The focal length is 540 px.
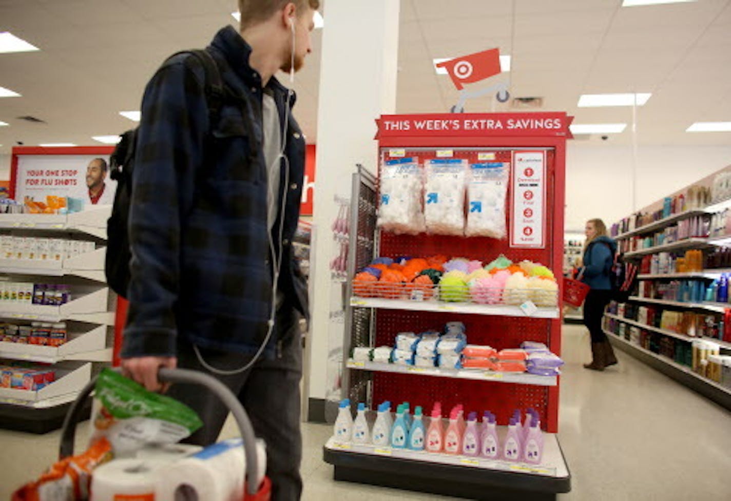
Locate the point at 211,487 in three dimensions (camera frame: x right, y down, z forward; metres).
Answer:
(-0.23, 0.35, 0.81)

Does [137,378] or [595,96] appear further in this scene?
[595,96]

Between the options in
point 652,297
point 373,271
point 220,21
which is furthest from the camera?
point 652,297

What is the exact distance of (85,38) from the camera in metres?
7.35

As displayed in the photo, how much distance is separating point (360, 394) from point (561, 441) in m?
1.59

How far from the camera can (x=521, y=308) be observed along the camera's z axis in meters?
2.68

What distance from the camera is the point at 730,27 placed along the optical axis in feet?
20.5

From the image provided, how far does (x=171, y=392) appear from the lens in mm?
1193

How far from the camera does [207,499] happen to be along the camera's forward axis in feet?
2.64

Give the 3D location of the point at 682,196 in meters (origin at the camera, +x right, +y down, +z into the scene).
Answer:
(4.00, -0.68, 6.84)

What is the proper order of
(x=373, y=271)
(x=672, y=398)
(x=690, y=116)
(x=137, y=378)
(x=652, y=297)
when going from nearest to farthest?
(x=137, y=378) → (x=373, y=271) → (x=672, y=398) → (x=652, y=297) → (x=690, y=116)

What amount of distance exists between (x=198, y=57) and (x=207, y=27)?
6.30 meters

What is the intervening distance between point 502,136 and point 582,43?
456 centimetres

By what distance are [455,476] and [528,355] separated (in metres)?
0.70

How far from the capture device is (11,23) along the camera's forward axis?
6.95 m

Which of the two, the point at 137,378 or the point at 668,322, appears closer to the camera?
the point at 137,378

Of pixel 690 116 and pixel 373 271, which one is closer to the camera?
pixel 373 271

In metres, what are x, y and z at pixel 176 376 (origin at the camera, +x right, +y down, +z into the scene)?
(-0.34, 0.23, 0.97)

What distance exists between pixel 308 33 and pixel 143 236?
2.43 feet

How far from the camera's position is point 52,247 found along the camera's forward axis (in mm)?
3562

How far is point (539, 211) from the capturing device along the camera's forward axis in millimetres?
3133

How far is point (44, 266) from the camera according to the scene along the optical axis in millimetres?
3520

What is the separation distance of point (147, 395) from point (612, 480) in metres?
2.98
